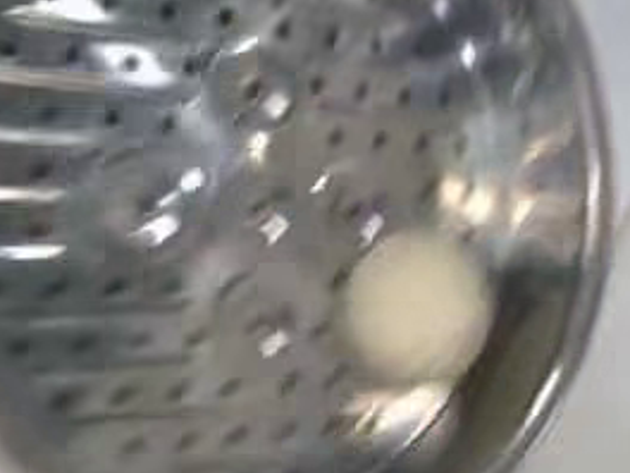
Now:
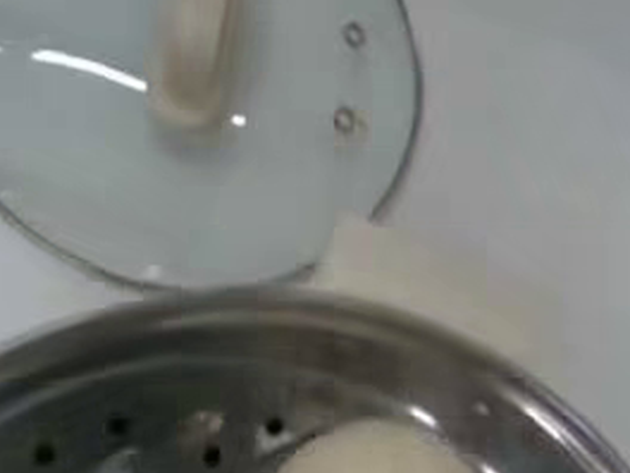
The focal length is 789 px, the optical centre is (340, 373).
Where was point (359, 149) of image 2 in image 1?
out of view
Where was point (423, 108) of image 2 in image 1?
out of view
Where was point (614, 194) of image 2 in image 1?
[620, 57]
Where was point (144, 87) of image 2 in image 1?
out of view
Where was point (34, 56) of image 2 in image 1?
out of view
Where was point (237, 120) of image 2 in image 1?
out of view
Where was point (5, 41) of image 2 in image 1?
out of view
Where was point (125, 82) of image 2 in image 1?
out of view
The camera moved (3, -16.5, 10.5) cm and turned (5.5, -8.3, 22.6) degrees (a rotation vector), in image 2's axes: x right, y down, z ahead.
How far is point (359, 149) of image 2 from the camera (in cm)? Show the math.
In image 1: out of view, so can't triangulate
Estimated depth ≈ 47.4 cm
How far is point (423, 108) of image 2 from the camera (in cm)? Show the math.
In image 1: out of view, so can't triangulate
Estimated depth ≈ 49.3 cm
